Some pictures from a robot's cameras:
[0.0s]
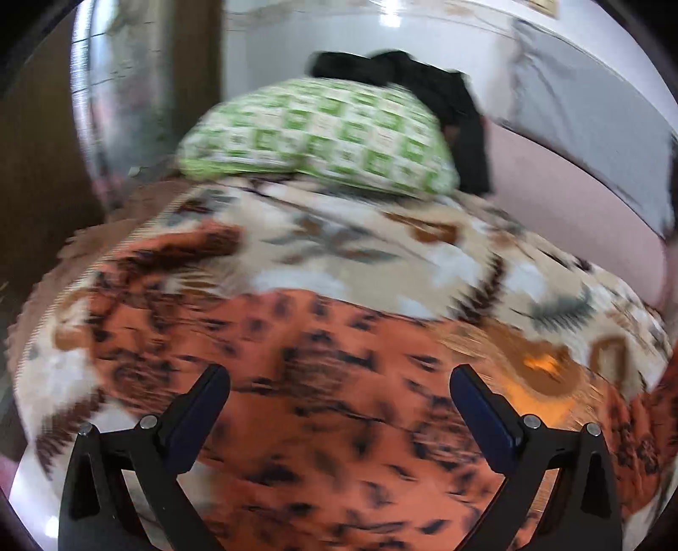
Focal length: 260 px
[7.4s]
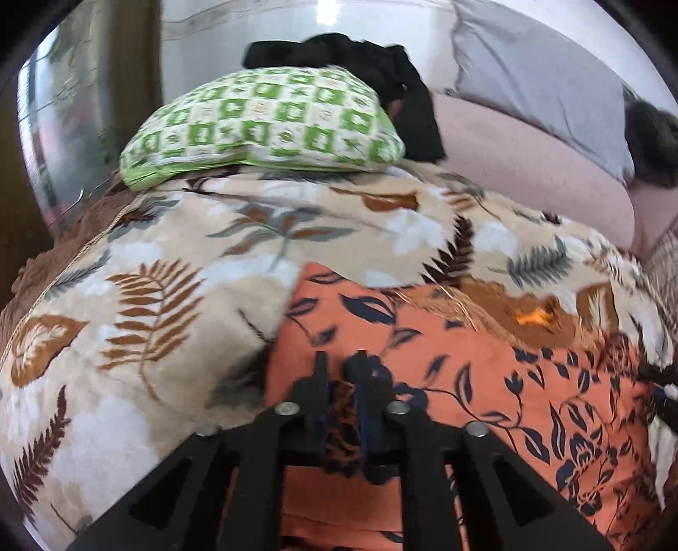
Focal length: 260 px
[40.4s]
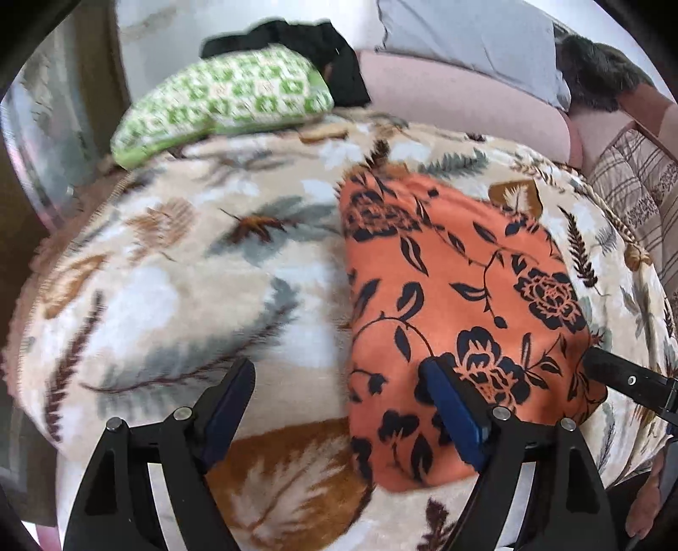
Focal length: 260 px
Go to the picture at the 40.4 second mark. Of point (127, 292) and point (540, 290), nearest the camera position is point (540, 290).
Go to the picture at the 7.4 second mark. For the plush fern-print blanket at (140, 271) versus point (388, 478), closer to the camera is point (388, 478).
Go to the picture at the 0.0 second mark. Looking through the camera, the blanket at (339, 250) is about 29.7 centimeters away.
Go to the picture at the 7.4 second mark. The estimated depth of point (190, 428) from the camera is 12.9 centimeters.
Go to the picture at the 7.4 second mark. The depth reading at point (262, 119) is 30.5 centimeters.
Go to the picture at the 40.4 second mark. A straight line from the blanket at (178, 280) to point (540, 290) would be 33.5 centimeters long.
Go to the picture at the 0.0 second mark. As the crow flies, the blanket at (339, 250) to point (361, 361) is 16.0 centimeters.
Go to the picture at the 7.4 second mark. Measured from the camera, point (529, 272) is 28.4 centimeters away.
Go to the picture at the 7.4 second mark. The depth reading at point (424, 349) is 16.2 centimeters.
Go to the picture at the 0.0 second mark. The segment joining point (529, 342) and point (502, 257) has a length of 14.9 centimeters.
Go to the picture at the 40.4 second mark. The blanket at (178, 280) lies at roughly 22.4 centimeters from the camera.
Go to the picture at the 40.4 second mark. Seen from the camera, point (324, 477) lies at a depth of 14.1 centimeters.
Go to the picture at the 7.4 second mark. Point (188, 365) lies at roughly 16.4 centimeters from the camera.
